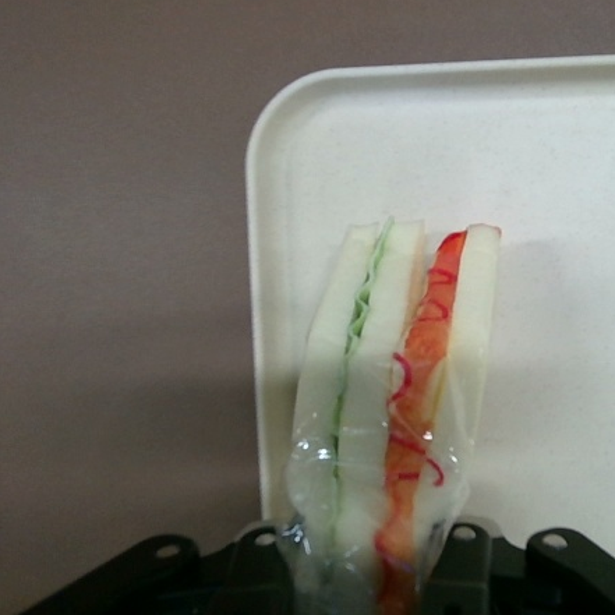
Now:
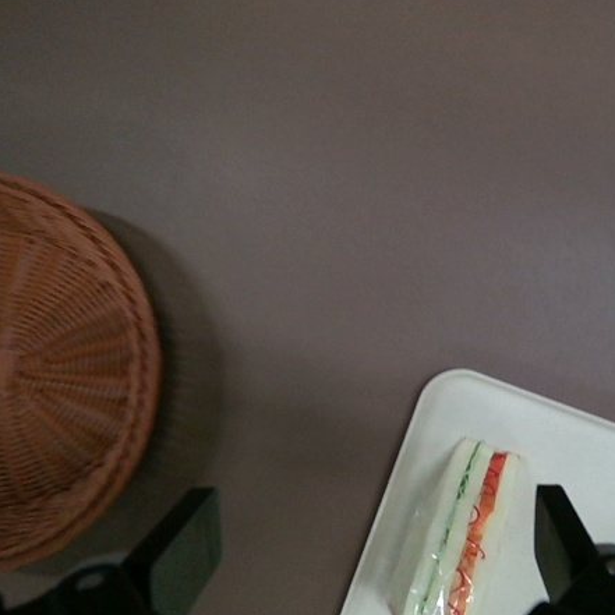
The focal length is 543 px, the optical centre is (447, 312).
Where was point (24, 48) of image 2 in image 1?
out of view
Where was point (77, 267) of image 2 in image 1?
out of view
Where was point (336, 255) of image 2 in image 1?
out of view
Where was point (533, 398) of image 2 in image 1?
[473, 90]
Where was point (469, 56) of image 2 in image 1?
out of view
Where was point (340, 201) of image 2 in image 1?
out of view
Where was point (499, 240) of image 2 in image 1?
out of view
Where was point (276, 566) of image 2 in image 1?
hidden
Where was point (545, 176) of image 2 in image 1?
out of view
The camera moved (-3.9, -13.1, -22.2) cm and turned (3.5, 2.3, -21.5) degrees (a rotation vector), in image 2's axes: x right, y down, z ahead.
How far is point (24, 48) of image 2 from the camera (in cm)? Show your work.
In image 1: out of view, so can't triangulate
Estimated depth ≈ 45.3 cm
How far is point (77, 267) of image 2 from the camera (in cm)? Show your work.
In image 1: out of view, so can't triangulate
Estimated depth ≈ 43.2 cm
